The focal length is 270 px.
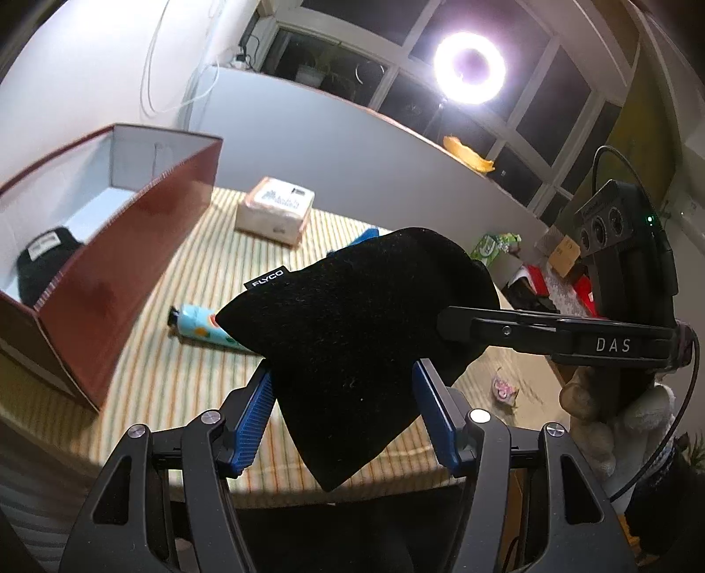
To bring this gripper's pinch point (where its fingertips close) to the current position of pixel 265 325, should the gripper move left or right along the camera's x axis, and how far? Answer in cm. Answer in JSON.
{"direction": "left", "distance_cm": 3.5}

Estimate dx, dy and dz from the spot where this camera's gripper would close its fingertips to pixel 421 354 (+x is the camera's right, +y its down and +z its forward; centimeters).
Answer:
(3.8, -0.3, 0.5)

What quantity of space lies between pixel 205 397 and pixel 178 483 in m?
0.067

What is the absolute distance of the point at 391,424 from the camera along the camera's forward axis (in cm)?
11.7

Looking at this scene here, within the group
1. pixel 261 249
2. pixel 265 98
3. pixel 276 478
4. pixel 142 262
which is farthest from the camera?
pixel 265 98

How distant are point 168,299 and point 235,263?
89 mm

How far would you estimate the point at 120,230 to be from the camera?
0.120m

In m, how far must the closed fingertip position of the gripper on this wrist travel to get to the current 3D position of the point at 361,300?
0.032

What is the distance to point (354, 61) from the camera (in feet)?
3.396

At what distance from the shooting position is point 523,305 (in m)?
1.011

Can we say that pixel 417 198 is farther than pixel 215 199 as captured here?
Yes

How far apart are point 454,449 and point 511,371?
1.175 feet

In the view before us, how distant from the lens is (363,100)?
120.6 centimetres

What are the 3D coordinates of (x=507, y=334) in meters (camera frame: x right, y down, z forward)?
(0.080, 0.021, 0.119)

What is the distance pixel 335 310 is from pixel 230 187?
750mm

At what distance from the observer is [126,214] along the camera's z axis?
0.123 metres

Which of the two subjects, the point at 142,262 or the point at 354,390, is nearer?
the point at 354,390

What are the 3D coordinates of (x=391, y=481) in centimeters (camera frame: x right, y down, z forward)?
(3.5, 14.9, 17.5)

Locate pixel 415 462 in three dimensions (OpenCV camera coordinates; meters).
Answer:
(0.056, 0.141, 0.190)

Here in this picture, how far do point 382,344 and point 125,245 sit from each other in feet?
0.561

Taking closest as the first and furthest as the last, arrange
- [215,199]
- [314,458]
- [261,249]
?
[314,458], [261,249], [215,199]

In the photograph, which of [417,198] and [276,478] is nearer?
[276,478]

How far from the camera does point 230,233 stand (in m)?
0.312

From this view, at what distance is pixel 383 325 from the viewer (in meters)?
0.131

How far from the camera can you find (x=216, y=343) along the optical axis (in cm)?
19.7

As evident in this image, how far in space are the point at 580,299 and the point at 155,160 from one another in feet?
4.974

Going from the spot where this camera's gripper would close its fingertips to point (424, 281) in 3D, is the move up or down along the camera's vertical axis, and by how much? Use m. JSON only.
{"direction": "up", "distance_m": 0.041}
